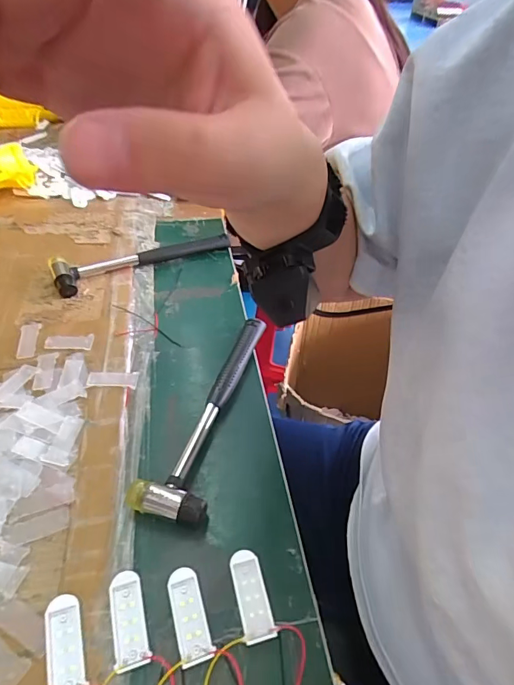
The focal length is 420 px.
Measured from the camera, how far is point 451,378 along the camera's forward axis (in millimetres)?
214

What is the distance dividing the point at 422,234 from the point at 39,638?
1.156 ft

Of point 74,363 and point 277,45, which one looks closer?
point 74,363

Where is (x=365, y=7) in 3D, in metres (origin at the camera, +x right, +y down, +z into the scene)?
(0.167, -0.517, 0.665)

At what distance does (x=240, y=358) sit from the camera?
1.444 feet

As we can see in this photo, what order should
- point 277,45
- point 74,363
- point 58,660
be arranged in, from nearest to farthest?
point 58,660
point 74,363
point 277,45

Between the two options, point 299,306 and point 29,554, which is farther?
point 29,554

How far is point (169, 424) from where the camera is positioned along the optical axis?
398mm

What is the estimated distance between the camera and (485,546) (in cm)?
20.1

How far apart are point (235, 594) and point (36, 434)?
0.216 m

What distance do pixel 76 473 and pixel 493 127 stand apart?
373mm

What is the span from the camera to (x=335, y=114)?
0.694m

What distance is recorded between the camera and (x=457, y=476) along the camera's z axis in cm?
21.1

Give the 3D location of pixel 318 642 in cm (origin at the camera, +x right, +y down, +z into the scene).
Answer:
(4.0, 19.6, 27.1)

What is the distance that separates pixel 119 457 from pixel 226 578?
0.137 metres

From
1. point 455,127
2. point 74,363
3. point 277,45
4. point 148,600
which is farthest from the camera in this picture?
point 277,45

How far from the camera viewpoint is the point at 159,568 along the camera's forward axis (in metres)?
0.303

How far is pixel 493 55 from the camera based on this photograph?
0.691 ft

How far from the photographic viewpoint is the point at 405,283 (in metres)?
0.290

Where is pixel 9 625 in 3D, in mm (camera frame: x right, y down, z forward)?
(-160, 184, 273)

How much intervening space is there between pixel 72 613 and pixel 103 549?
43 millimetres

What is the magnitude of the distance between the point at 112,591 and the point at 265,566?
0.107 m
